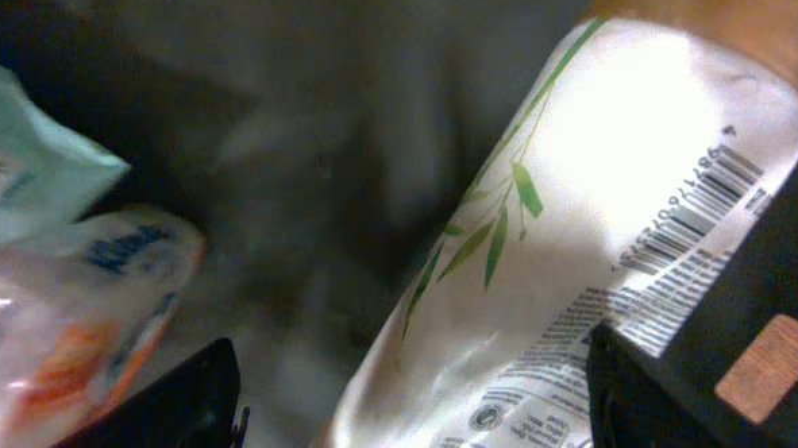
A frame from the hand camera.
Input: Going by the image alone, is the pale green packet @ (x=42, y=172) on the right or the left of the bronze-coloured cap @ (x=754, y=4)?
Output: Left.
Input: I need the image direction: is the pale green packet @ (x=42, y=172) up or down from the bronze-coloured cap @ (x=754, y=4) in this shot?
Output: Down.
